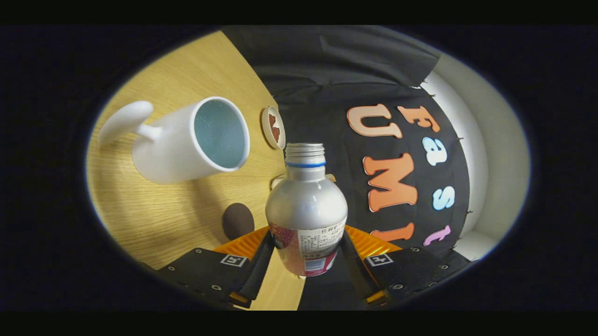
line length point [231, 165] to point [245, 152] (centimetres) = 2.0
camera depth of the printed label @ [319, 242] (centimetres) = 10.3
